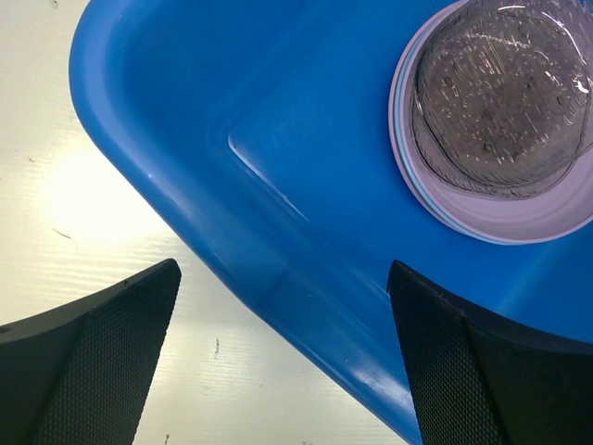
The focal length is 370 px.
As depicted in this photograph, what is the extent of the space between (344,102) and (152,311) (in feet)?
0.774

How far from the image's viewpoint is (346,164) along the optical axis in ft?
0.985

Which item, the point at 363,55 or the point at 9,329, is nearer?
the point at 9,329

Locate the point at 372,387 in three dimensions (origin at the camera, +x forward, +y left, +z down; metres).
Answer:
(0.166, -0.035, 0.074)

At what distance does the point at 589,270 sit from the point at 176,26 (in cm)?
35.3

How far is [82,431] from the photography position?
0.272ft

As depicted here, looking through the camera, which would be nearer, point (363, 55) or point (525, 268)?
point (363, 55)

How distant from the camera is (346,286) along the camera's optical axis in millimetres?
303

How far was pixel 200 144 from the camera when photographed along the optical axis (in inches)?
10.70

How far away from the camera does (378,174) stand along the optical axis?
305 millimetres

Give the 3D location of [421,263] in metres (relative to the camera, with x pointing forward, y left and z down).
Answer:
(0.315, -0.108, 0.033)

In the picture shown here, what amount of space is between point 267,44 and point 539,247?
29.5 centimetres

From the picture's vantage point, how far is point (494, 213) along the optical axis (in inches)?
11.63

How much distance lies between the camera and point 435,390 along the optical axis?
97mm

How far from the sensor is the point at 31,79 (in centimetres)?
26.1

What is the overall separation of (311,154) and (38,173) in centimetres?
20.6

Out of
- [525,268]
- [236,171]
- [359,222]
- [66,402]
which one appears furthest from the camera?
[525,268]

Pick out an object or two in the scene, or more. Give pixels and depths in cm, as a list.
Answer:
- plates (567,206): 29.4 cm
